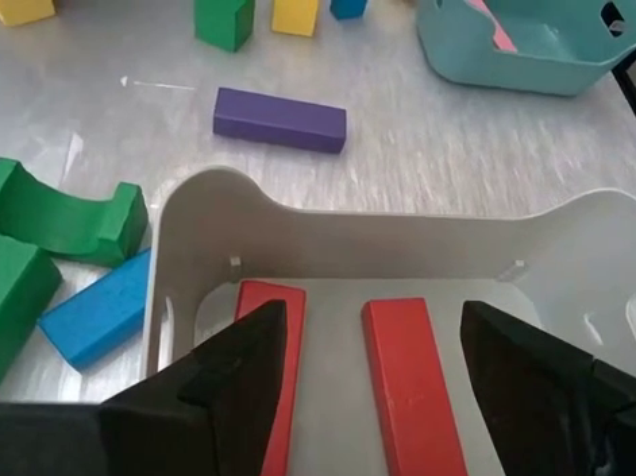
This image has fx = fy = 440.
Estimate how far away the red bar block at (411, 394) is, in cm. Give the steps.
Physical span ≈ 3.0 cm
Opposite edges: (376, 401), (444, 388)
Span in pixels = sqrt((444 - 376)^2 + (401 - 388)^2) = 69 px
Distance = focal length * physical span / span in pixels = 440 * 3.0 / 69 = 19.1 cm
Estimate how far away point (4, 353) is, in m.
0.167
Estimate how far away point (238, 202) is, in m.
0.161
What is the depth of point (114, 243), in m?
0.181
